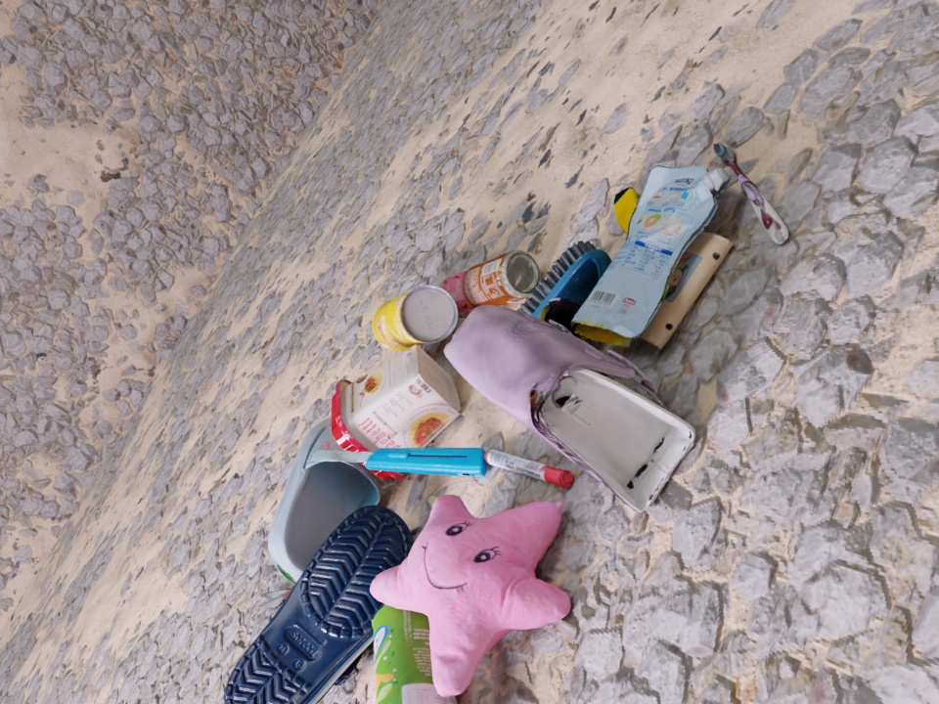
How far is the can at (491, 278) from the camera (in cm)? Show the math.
Opposite edges: (455, 300), (539, 267)
Actual size across the view ≈ 10.9 cm
Apparent size = √((539 − 455)² + (300 − 267)²) = 90 px
Focal length ≈ 900 px
Depth = focal length × actual size ÷ apparent size = 900 × 10.9 ÷ 90 = 109.0 cm
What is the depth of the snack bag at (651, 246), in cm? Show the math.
Opposite edges: (711, 169), (618, 345)
Actual size across the view ≈ 18.3 cm
Apparent size = √((711 − 618)² + (345 − 169)²) = 199 px
Depth = focal length × actual size ÷ apparent size = 900 × 18.3 ÷ 199 = 82.8 cm
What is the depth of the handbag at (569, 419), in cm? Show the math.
Opposite edges: (468, 313), (676, 469)
Actual size across the view ≈ 21.9 cm
Apparent size = √((676 − 468)² + (469 − 313)²) = 260 px
Depth = focal length × actual size ÷ apparent size = 900 × 21.9 ÷ 260 = 75.8 cm
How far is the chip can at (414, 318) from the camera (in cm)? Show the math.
Opposite edges: (372, 319), (458, 318)
Actual size across the view ≈ 11.0 cm
Apparent size = √((458 − 372)² + (319 − 318)²) = 86 px
Depth = focal length × actual size ÷ apparent size = 900 × 11.0 ÷ 86 = 115.1 cm
